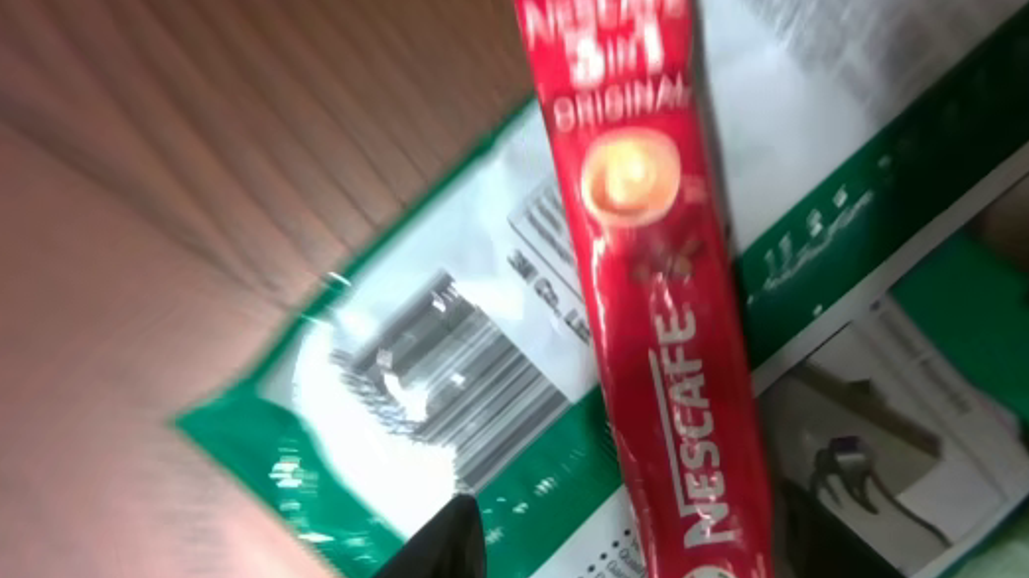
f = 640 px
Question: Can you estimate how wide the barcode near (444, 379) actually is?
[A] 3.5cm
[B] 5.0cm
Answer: [A] 3.5cm

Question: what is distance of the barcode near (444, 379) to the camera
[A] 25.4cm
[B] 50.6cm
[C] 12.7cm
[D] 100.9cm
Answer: [C] 12.7cm

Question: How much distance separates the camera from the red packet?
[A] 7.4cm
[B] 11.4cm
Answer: [B] 11.4cm

